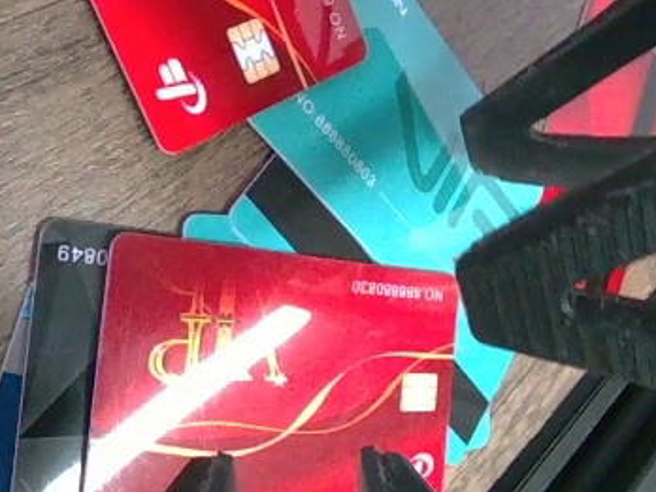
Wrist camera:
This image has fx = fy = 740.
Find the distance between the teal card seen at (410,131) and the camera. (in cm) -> It's roughly 16.8 centimetres from the lens.
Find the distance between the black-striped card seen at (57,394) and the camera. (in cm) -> It's roughly 11.9 centimetres from the lens.
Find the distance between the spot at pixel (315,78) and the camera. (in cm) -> It's roughly 14.9 centimetres from the lens.
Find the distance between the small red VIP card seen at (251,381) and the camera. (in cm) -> It's roughly 14.0 centimetres from the lens.
